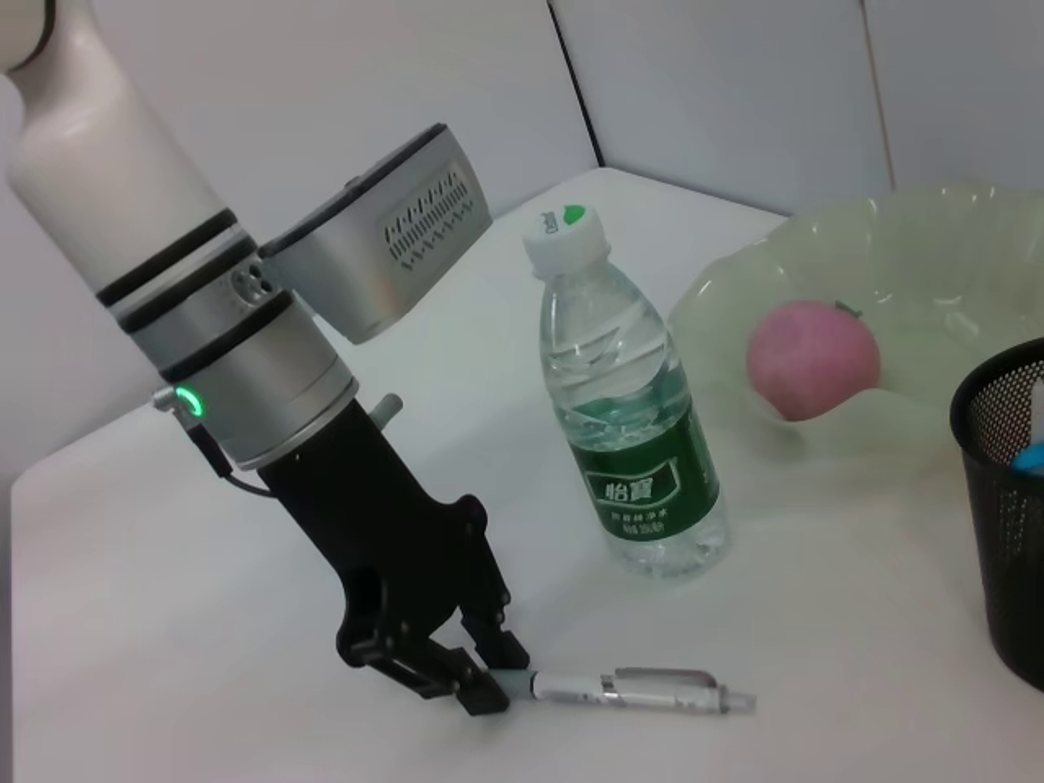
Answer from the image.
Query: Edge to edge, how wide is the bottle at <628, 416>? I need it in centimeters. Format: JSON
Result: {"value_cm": 5.8}
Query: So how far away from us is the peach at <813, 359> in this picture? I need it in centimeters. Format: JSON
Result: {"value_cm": 48.9}
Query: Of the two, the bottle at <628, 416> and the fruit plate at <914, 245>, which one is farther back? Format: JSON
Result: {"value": "fruit plate"}
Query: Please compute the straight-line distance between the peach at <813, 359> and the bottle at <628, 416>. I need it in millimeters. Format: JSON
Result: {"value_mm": 127}
